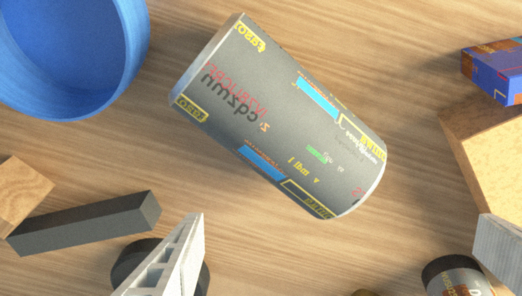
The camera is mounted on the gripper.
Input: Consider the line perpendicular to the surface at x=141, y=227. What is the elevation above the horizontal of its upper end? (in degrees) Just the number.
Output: 90
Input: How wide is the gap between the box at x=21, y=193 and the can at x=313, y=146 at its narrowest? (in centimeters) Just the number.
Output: 15.3
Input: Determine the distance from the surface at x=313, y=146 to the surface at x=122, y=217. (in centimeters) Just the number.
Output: 17.2
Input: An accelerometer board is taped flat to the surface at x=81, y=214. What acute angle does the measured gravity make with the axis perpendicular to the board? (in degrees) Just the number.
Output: 90
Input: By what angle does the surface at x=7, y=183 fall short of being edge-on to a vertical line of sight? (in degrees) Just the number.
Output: 0
